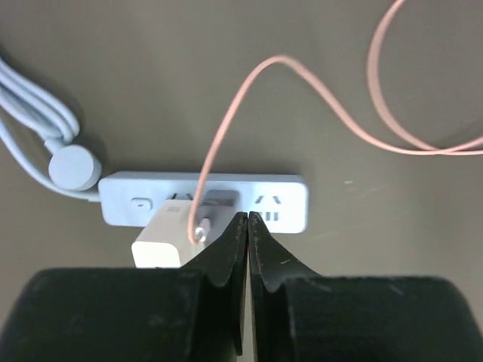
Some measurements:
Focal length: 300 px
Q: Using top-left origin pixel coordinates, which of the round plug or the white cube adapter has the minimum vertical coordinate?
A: the round plug
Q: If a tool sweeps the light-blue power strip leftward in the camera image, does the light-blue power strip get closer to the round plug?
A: yes
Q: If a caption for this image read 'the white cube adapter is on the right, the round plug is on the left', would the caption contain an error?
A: no
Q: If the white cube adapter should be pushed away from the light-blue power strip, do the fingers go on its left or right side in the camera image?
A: right
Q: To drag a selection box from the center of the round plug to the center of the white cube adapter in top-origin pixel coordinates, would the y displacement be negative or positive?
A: positive
